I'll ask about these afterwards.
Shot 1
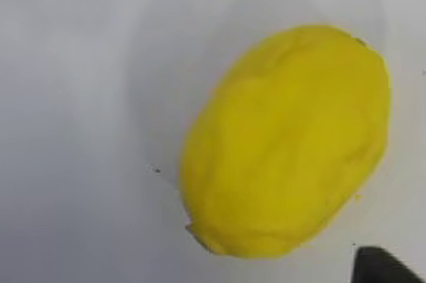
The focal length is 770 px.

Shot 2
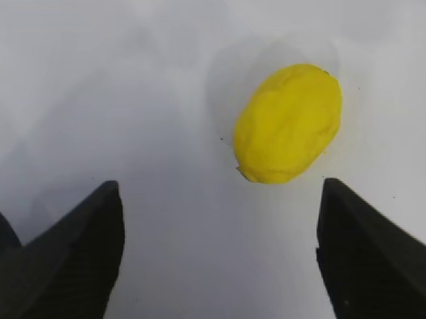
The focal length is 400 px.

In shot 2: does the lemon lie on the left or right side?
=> right
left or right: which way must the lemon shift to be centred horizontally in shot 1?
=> left
